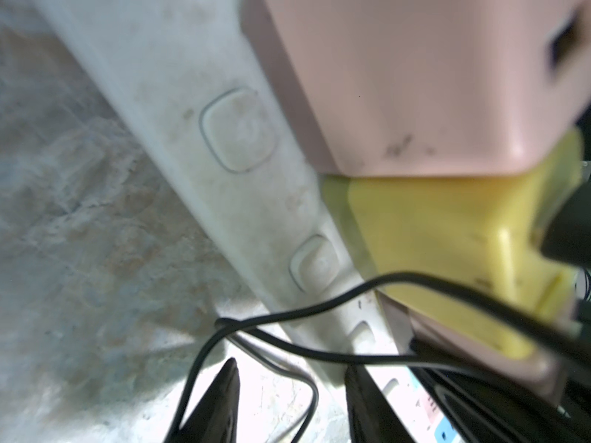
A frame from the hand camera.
Which one is more distant from the lens: point (x=259, y=367) or point (x=68, y=172)?
point (x=259, y=367)
Find the depth of point (x=26, y=194). (Unit: millimeters)
62
Estimate the camera's range to point (x=283, y=158). (Unit: millimeters)
64
Looking at this photo, what's the depth of point (x=304, y=175) in millimeters?
69
Camera distance of point (x=101, y=321) in millimeters?
75
please estimate depth for point (x=117, y=220)
(Unit: millimeters)
73
How far do you reckon point (x=283, y=158) is from point (x=68, y=172) in millimeters?
58
